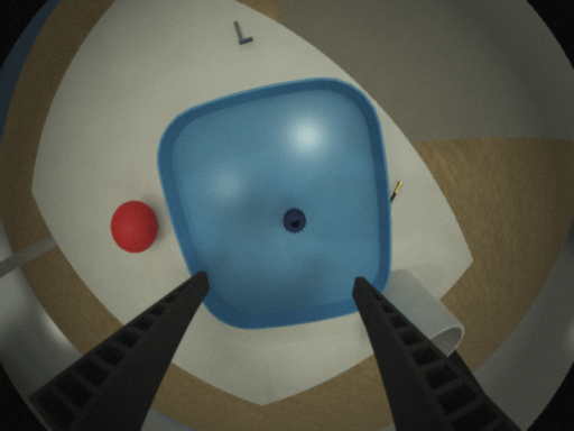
which one is more distant the bolt near (396, 191) or the mug near (424, 310)
Comparing the mug near (424, 310) and the bolt near (396, 191), the more distant object is the bolt.
which one is more distant the gear near (294, 223) or the spot at (303, 347)
Comparing the spot at (303, 347) and the gear near (294, 223), the more distant object is the spot at (303, 347).
Tell me the distance from the camera to the hex key near (241, 35). In mm, please.
The hex key near (241, 35) appears at a camera distance of 144 millimeters.
Checking: how far is the tray near (268, 174) from the bolt near (396, 191) (mm)?
Straight-line distance, the tray near (268, 174) to the bolt near (396, 191): 132 millimeters.
How far does the ball near (135, 227) lie from the point of view of this shot (mm)?
The estimated depth of the ball near (135, 227) from the camera is 152 millimeters.
